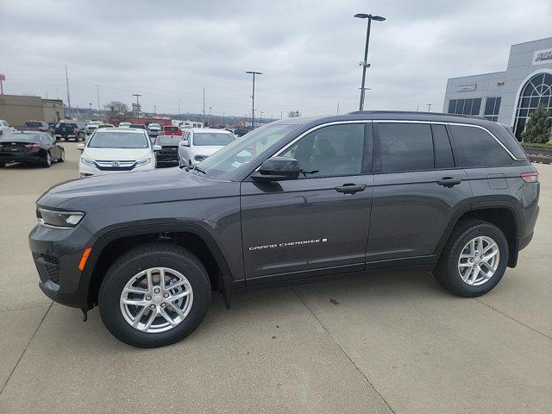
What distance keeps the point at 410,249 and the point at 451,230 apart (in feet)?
1.54

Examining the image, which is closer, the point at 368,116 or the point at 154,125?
the point at 368,116

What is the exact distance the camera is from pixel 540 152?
24922 millimetres

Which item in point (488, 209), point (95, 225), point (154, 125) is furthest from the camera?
point (154, 125)

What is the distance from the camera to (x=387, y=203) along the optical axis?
333cm

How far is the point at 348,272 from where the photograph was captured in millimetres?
3402

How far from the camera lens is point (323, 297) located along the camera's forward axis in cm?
380

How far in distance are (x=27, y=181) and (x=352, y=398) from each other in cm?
1117

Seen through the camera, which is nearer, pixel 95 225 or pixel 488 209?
pixel 95 225

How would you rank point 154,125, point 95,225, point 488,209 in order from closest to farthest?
1. point 95,225
2. point 488,209
3. point 154,125

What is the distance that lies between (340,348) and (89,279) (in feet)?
6.45

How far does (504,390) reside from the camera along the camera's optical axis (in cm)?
251

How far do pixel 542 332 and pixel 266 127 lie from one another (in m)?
3.18

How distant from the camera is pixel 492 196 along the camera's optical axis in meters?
3.67

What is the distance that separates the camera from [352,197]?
10.5 feet

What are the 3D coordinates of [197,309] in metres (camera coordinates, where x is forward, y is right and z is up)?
(2.93, -0.62, -0.80)

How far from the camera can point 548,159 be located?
21281 millimetres

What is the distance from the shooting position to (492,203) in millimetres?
3686

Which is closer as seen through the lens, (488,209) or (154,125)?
(488,209)

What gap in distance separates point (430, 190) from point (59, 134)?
125 ft

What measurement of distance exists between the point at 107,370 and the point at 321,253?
6.08ft

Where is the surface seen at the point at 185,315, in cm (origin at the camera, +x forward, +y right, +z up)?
(293, -71, -85)

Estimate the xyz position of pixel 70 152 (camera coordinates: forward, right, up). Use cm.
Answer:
(2284, -1259, 335)
